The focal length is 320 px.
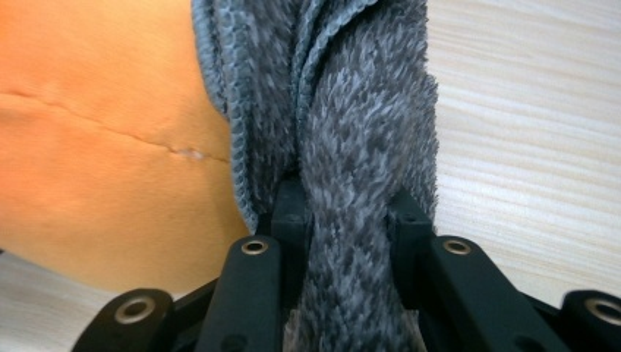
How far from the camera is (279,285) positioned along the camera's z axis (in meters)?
0.06

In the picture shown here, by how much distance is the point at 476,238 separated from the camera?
16.7 cm

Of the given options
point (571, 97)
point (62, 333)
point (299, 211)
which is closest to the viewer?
point (299, 211)

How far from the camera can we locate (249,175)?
9.6cm

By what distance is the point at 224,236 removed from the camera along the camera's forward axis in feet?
0.42

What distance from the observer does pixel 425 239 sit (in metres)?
0.07

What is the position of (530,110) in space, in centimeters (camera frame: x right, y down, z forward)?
(14.5, -4.3, 20.8)

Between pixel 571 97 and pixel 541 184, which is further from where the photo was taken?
pixel 571 97

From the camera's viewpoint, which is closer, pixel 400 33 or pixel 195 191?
pixel 400 33

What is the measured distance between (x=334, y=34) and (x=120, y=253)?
10.4 centimetres

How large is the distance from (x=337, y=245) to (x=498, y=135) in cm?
17.2

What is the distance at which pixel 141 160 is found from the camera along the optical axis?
0.11m

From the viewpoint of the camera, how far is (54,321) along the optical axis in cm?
14.3

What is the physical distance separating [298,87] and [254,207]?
1.53 inches

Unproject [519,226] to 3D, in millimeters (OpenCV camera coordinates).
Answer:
(113, 27, 171)

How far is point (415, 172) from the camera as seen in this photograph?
0.359 feet

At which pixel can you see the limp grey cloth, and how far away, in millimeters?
[359, 116], 81 millimeters
